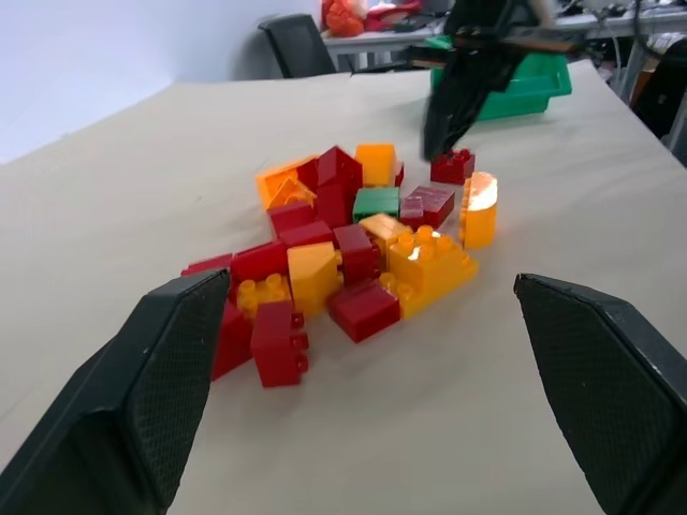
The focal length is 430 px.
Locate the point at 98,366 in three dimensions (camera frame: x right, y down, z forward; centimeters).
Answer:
(-3.6, 1.6, 6.2)

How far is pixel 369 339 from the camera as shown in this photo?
223 millimetres

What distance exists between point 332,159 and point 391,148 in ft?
0.193

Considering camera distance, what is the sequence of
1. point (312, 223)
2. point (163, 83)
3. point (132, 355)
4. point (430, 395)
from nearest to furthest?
1. point (132, 355)
2. point (430, 395)
3. point (312, 223)
4. point (163, 83)

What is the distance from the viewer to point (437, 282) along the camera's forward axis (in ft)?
0.757

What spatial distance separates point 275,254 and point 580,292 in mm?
180

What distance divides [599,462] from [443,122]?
0.246m

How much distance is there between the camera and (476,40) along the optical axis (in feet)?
0.833

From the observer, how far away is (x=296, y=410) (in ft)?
0.627

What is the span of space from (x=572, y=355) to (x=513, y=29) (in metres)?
0.229

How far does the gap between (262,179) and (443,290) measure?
0.578 feet

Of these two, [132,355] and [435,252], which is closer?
[132,355]

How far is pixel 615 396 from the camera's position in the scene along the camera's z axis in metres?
0.067

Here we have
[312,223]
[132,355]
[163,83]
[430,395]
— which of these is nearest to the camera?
[132,355]

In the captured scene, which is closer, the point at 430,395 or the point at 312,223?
the point at 430,395

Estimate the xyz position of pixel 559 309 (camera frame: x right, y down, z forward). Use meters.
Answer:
(0.043, 0.010, 0.084)

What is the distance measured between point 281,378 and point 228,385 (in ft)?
0.098

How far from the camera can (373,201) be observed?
284 millimetres

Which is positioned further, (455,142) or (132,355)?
(455,142)

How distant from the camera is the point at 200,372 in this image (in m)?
0.082

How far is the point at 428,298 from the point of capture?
0.231 m

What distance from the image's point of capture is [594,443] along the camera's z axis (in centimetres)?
7.2

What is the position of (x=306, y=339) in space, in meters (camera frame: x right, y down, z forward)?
(-0.018, 0.039, 0.207)
